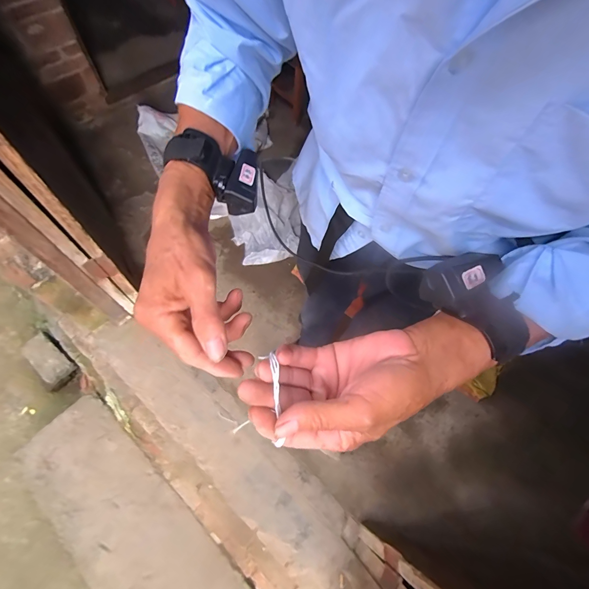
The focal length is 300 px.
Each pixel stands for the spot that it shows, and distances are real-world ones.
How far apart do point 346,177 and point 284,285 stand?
1.094 meters

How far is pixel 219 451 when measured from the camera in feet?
3.441

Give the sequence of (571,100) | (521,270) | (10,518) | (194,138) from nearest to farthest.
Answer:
1. (571,100)
2. (521,270)
3. (194,138)
4. (10,518)

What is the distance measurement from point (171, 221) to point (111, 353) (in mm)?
1157

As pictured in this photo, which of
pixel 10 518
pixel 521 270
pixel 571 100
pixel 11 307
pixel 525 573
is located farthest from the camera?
pixel 11 307

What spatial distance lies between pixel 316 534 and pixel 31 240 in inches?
46.85

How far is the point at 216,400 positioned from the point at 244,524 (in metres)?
0.413

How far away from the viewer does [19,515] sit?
119.2cm

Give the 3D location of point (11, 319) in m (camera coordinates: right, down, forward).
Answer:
(-1.440, 0.128, 1.548)

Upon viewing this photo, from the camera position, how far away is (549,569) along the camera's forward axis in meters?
0.960

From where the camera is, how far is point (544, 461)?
50.70 inches

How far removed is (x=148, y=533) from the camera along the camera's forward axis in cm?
102.3

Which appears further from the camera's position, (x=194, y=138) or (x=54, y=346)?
(x=54, y=346)

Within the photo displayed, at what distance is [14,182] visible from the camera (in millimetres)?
708

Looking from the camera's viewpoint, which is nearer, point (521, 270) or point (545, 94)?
point (545, 94)

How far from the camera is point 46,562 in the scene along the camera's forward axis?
3.759 ft

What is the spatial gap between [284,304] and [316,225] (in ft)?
2.862

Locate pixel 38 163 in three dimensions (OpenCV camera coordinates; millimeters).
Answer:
(-934, -477, 1110)

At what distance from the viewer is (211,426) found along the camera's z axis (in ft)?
3.568

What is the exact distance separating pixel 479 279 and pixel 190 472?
119.1cm

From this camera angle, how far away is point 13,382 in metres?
1.405

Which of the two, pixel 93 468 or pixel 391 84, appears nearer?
pixel 391 84

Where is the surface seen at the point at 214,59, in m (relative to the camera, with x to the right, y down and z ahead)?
(-0.078, -0.230, 0.298)
